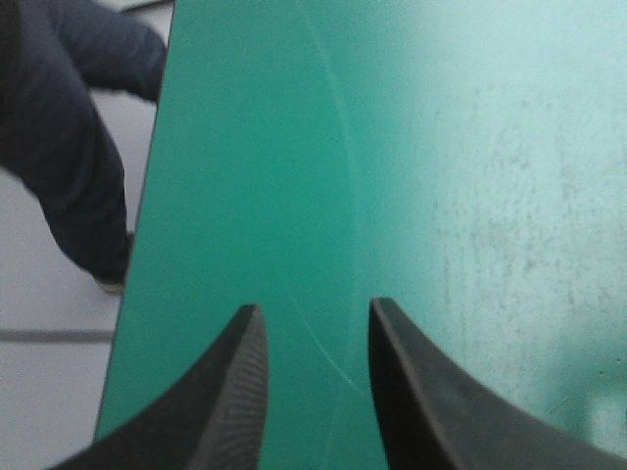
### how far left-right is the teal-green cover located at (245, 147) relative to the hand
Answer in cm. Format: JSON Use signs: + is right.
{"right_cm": -6}

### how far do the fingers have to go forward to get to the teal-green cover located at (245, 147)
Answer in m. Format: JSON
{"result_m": 0.34}

